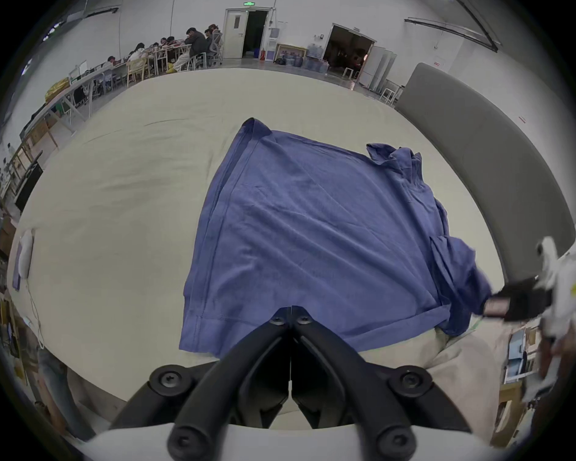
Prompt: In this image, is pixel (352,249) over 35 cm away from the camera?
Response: Nope.

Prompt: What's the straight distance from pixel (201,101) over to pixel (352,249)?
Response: Approximately 59.0 cm.

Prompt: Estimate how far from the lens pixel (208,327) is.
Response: Approximately 14.6 cm.

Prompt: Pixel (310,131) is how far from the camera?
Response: Approximately 38.3 cm.

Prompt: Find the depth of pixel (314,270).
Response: Approximately 21.0 cm.

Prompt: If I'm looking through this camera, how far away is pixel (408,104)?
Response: Approximately 85.1 cm.

